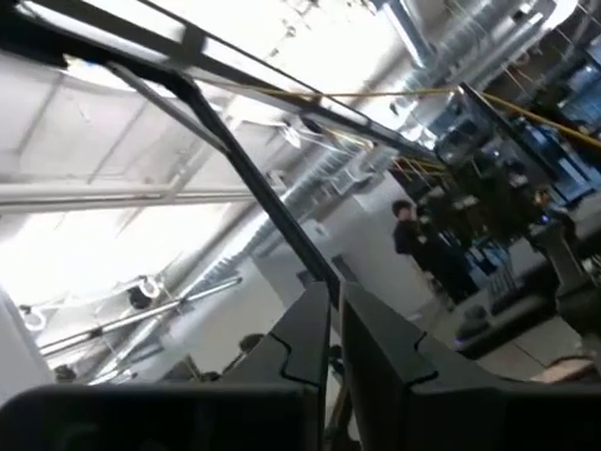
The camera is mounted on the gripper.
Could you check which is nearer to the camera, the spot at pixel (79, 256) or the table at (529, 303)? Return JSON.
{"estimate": "table at (529, 303)"}

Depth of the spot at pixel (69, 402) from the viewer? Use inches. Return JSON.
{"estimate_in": 1.4}

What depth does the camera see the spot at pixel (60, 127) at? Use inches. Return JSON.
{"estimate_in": 103.1}

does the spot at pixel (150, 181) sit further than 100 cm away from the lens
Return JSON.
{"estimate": true}

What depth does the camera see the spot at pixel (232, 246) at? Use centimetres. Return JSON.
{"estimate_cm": 478.4}

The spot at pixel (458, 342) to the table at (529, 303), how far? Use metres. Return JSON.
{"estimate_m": 0.236}

